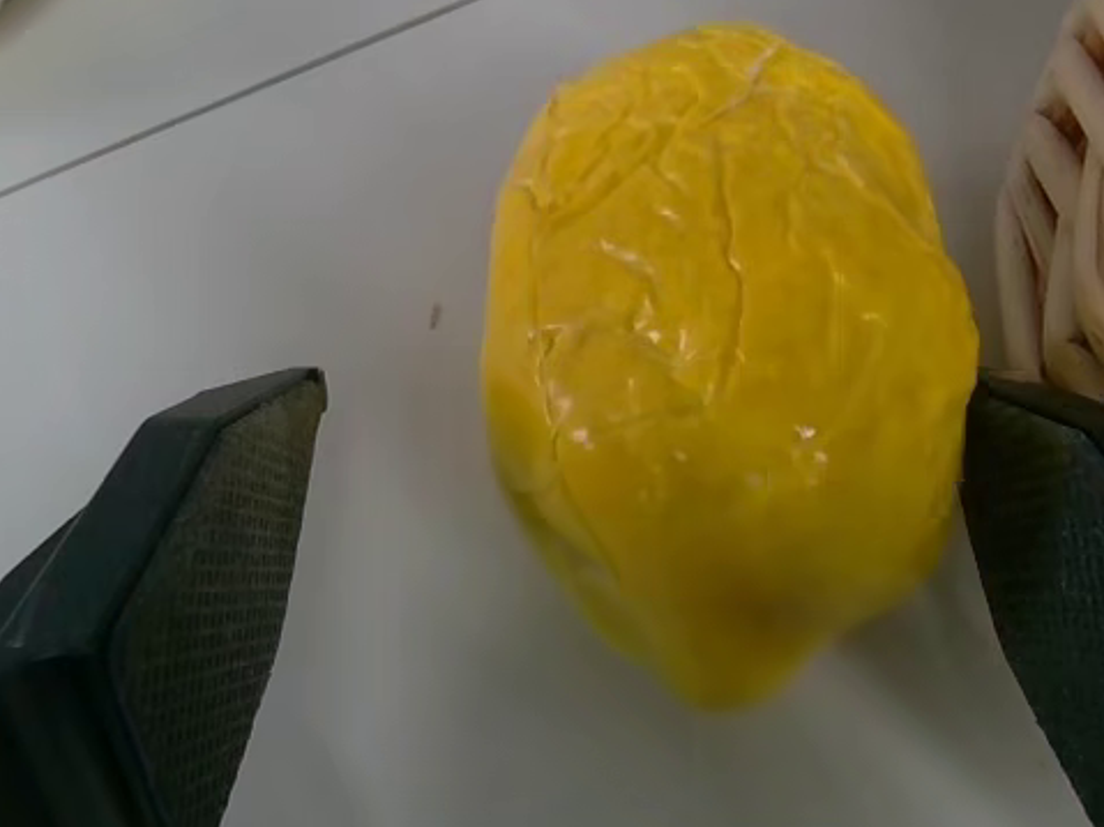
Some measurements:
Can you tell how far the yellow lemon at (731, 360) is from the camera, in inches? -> about 2.9 inches
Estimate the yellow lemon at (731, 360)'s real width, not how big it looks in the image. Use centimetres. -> about 4.5 centimetres
